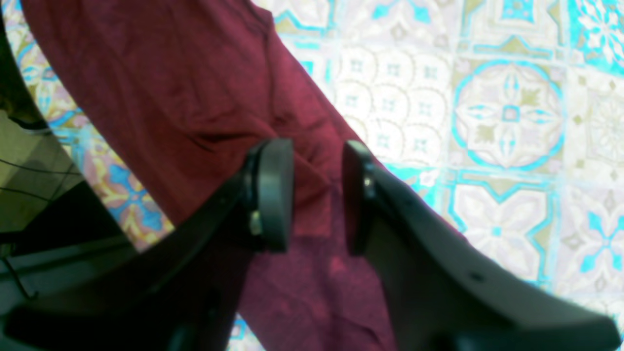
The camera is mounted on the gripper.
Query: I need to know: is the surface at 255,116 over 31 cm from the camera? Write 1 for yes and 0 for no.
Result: 0
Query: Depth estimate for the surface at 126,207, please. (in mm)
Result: 201 mm
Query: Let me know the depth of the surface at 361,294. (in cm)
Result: 19.4 cm
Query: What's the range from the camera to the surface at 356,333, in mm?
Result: 194 mm
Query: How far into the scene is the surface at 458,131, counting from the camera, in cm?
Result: 20.2 cm
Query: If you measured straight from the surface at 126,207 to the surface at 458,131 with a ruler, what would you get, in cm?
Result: 25.7 cm
